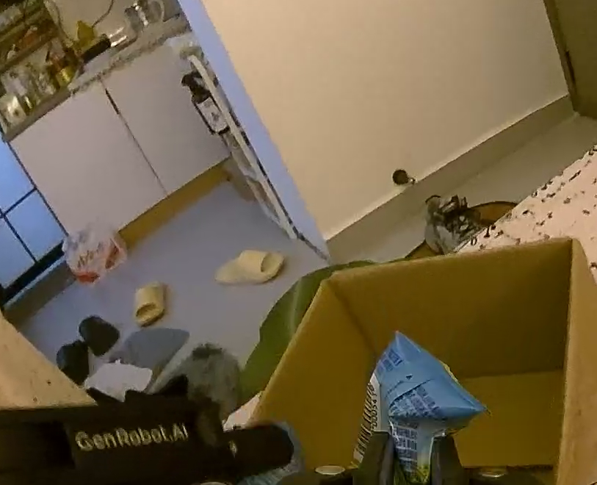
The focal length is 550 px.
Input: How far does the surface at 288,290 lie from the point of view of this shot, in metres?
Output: ~1.441 m.
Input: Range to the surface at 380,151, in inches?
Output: ~56.0 in.
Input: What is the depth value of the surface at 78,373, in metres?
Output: ~1.638 m.
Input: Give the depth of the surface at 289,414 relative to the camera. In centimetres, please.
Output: ~27.7 cm.
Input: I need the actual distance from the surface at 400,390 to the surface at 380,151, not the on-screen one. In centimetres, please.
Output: ~132.4 cm.
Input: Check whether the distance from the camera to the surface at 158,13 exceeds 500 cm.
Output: No.
